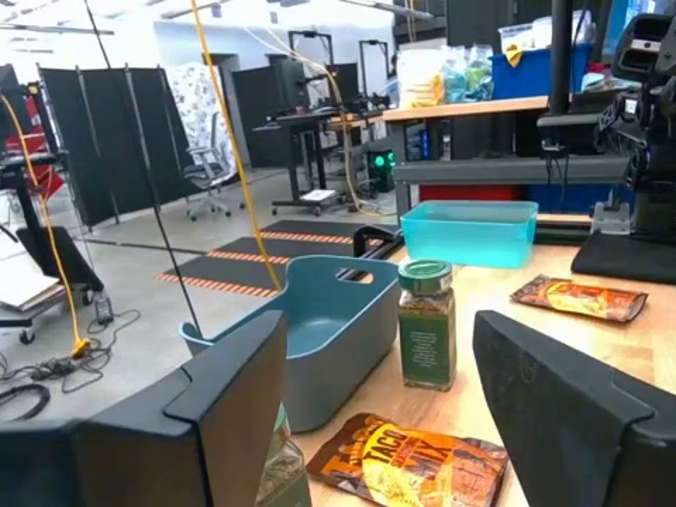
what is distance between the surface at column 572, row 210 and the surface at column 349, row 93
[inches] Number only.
142.8

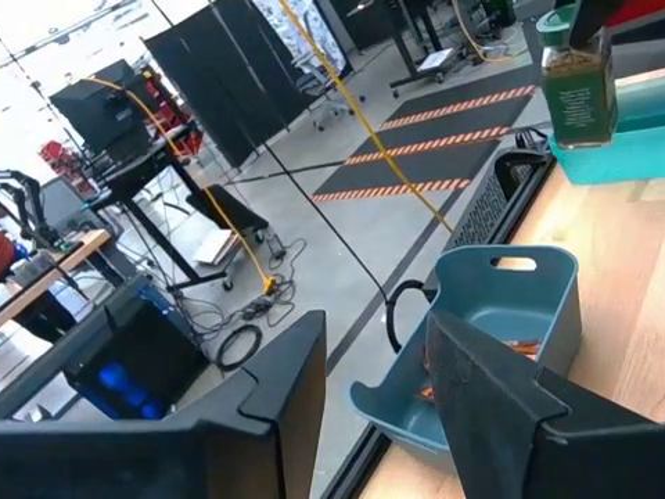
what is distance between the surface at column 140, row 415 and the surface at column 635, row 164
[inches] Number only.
91.4

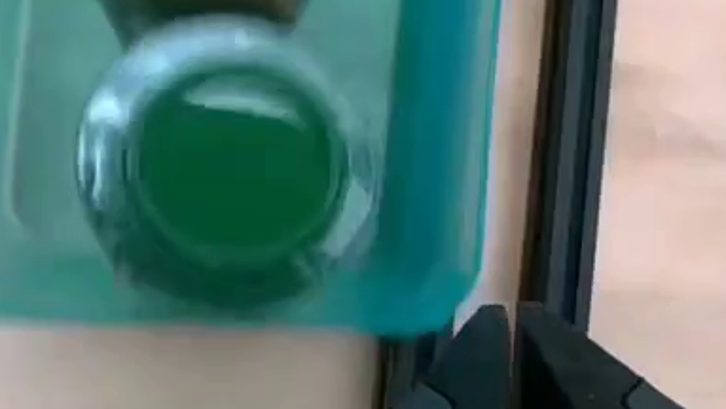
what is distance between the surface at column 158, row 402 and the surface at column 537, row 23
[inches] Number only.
7.5

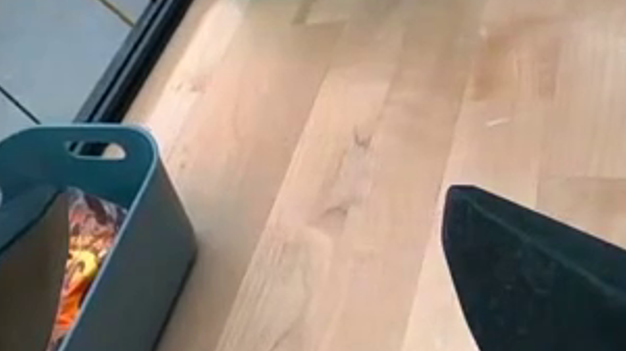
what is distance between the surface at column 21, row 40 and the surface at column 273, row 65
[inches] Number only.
94.1

